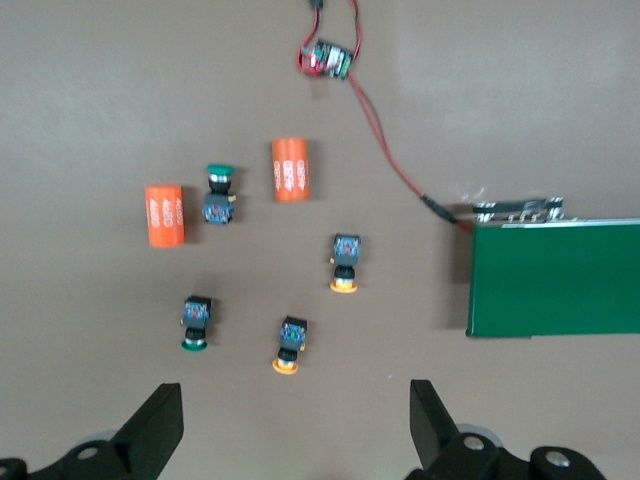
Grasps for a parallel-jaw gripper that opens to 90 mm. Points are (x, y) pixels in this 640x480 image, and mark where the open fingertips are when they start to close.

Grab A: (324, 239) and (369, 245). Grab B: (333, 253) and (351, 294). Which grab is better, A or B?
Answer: A

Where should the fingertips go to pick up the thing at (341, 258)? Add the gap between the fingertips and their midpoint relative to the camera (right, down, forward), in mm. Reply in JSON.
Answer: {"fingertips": [[326, 260], [363, 262]], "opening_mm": 53, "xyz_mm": [32, 24, 554]}

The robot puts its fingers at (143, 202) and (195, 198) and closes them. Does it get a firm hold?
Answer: Yes

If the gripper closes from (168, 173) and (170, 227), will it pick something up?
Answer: No

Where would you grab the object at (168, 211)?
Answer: [[143, 208], [198, 219]]

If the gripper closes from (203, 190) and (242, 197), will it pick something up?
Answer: Yes

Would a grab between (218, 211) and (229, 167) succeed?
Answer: No

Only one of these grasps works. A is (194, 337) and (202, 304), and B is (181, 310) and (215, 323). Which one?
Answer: B

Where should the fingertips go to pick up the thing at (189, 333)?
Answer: [[179, 317], [217, 325]]

